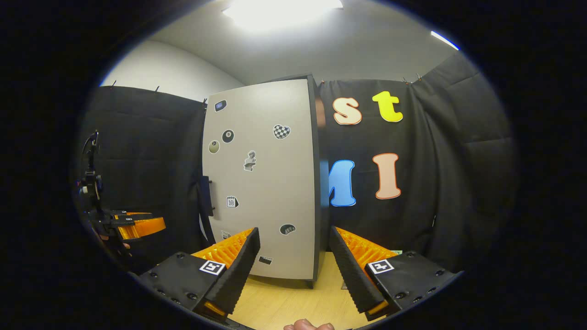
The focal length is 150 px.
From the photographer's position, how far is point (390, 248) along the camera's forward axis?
66.9 centimetres

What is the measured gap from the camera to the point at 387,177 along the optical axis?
734 mm

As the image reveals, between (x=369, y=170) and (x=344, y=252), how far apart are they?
787 millimetres

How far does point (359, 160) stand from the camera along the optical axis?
2.615ft

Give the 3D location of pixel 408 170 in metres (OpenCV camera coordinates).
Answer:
(0.683, 0.012, 0.685)

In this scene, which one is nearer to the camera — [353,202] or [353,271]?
[353,271]

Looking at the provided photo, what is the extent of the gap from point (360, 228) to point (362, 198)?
21.6cm

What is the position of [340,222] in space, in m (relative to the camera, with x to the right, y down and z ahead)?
(0.278, 0.367, 0.794)

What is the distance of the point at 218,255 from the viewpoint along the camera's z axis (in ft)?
0.27

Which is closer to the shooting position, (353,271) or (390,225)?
(353,271)

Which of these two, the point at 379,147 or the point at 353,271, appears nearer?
the point at 353,271

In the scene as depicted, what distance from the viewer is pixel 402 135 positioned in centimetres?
72.0

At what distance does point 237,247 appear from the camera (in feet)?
0.33

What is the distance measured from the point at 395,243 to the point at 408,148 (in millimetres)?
683

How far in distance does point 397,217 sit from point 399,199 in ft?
0.43

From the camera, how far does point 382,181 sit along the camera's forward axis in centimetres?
74.3

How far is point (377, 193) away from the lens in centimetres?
74.6
